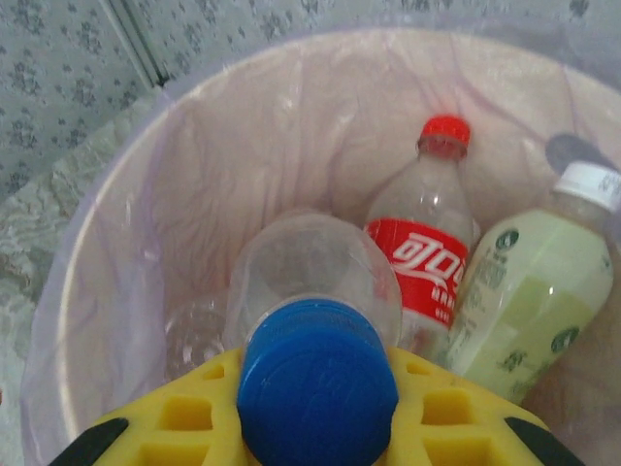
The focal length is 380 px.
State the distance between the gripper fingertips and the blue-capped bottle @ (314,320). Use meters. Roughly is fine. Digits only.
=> 0.03
